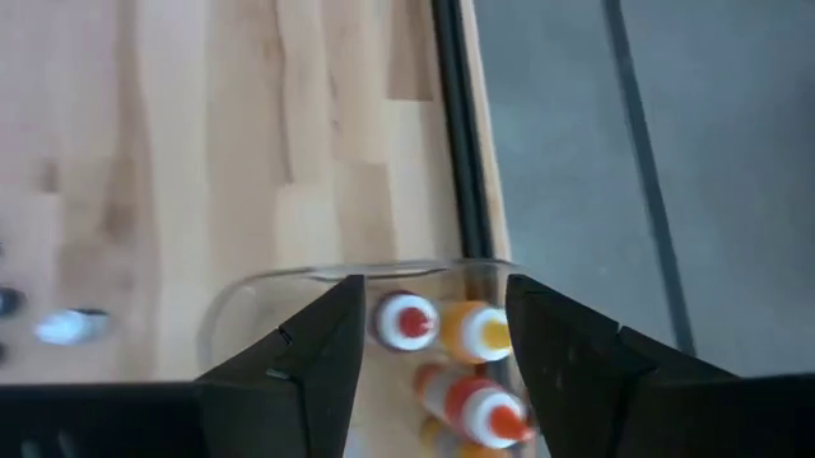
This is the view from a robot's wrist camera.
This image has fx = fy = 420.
Give the lateral move that would center the gripper on the yellow-tipped orange bottle at (474, 336). Report lengths in millimeters. Use a full sentence.
=> The lateral offset of the yellow-tipped orange bottle at (474, 336) from the gripper fingertips is 25 millimeters to the right.
Along the gripper's forward direction, how far do the fingertips have left to the yellow-tipped orange bottle at (474, 336)? Report lengths in millimeters. Use a full sentence.
=> In the gripper's forward direction, the gap from the tips to the yellow-tipped orange bottle at (474, 336) measures 84 millimeters.
